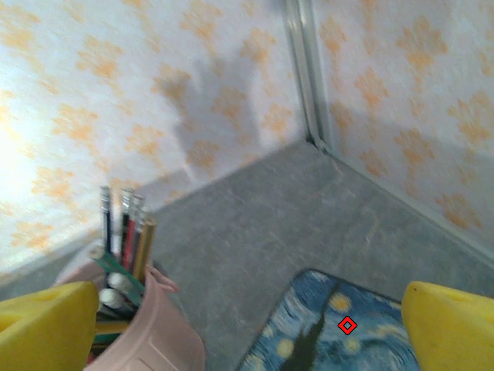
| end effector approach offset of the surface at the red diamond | 6.4 cm. |
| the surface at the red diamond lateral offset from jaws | Right by 6.2 cm. |
